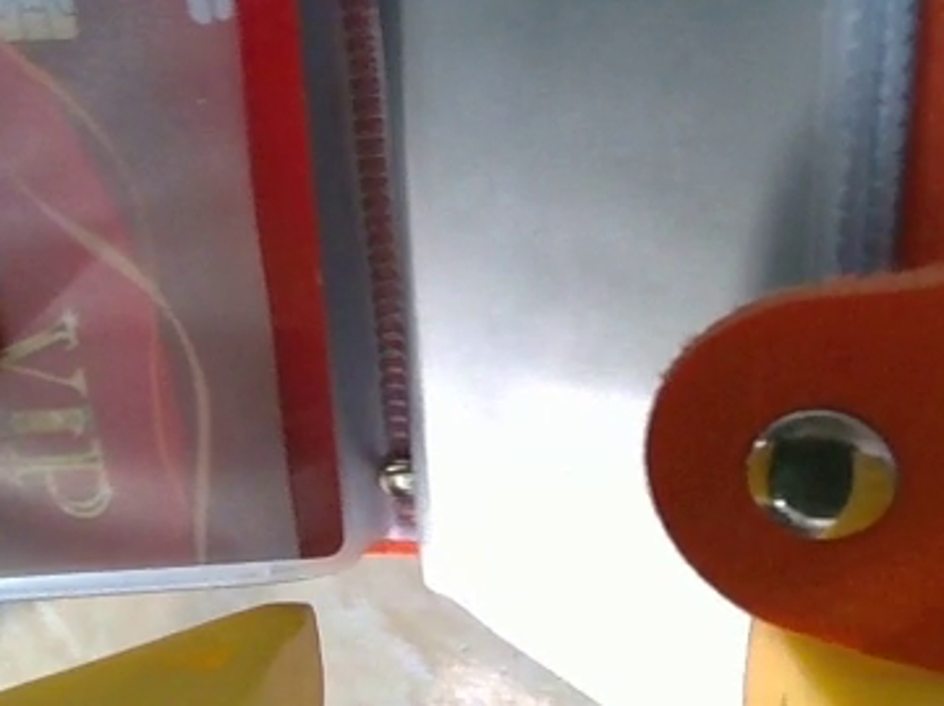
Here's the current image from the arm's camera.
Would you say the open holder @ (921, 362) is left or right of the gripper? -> Right.
